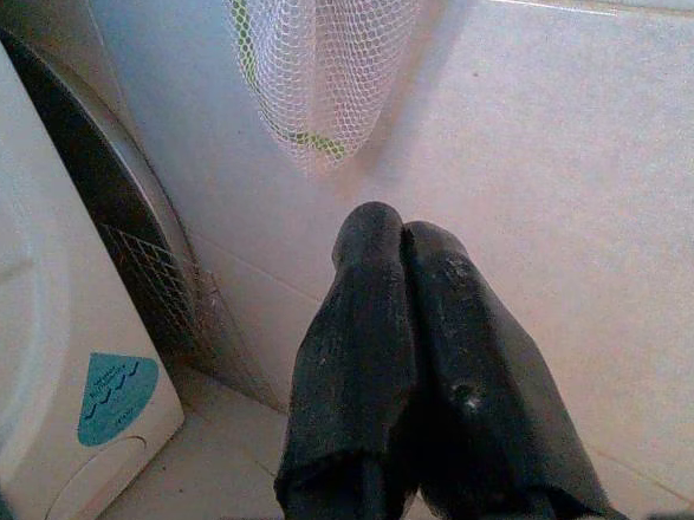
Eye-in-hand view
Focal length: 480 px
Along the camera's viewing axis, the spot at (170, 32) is 37.0cm out.
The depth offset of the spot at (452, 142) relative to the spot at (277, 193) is -12.9cm.
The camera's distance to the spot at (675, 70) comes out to 19.7cm.
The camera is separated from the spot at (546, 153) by 25.0cm.
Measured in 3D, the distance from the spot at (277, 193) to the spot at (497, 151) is 20.0cm.
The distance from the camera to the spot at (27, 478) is 43.3cm.
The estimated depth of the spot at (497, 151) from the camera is 26.6cm.
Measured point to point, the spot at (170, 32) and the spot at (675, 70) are 33.9cm apart.
